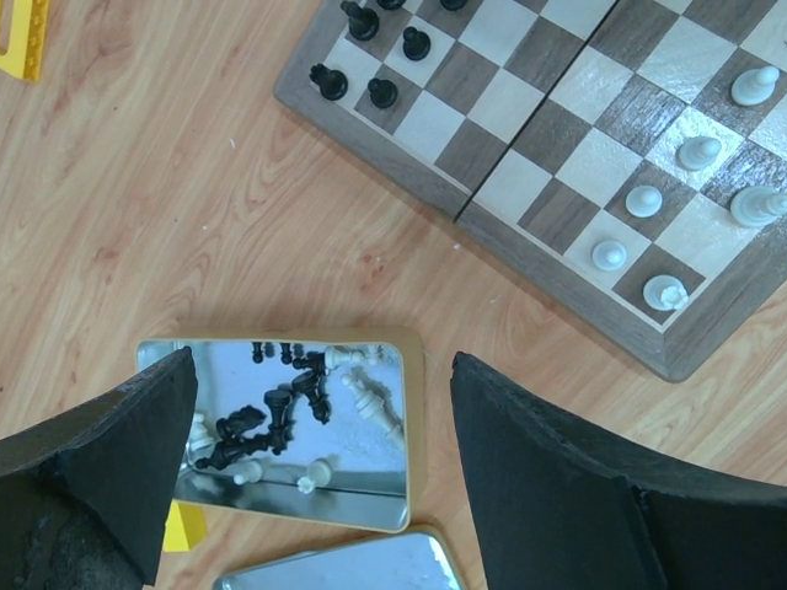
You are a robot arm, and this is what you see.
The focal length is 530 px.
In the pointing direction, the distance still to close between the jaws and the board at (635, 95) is 0.166 m.
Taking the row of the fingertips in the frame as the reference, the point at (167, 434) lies below it.
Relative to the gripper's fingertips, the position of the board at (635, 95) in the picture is higher.
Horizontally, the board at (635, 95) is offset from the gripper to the right.
